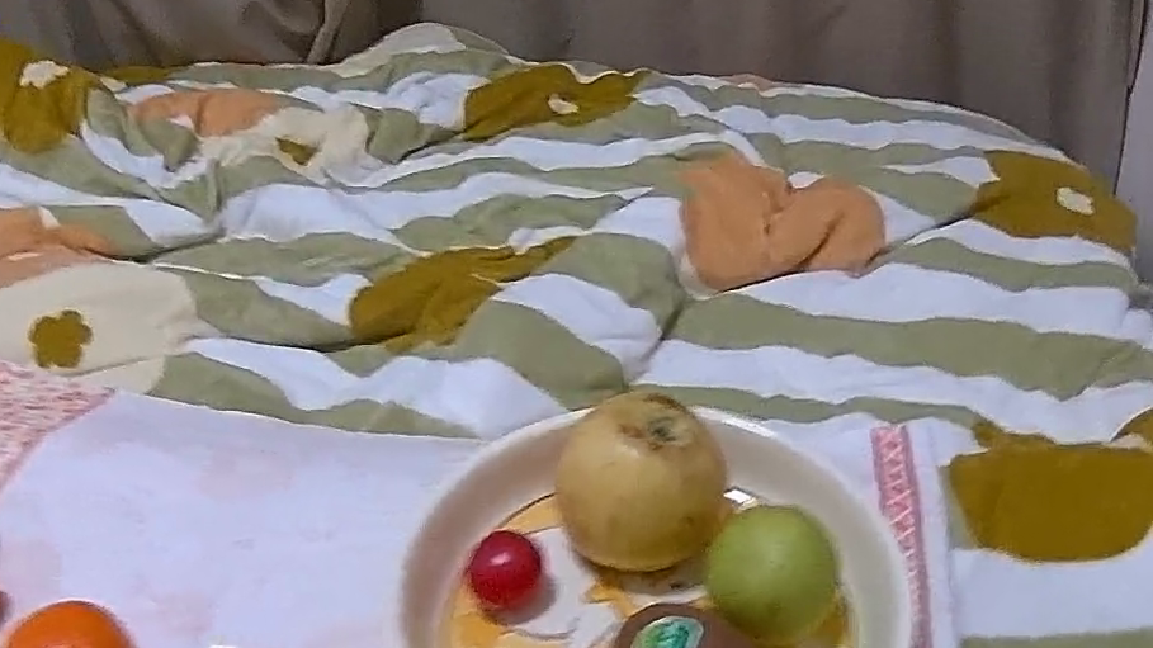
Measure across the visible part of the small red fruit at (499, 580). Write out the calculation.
Real size ~ 3.2 cm
Edges: (486, 607), (522, 535)
Apparent size = sqrt((522 - 486)**2 + (607 - 535)**2) = 80 px
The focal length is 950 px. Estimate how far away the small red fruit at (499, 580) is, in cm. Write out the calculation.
Distance = focal length * real size / apparent size = 950 * 3.2 / 80 = 38.0 cm
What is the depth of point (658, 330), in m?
0.830
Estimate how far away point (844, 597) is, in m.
0.364
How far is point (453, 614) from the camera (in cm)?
37.8
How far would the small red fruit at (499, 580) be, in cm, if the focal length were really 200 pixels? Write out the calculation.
Distance = focal length * real size / apparent size = 200 * 3.2 / 80 = 8.0 cm
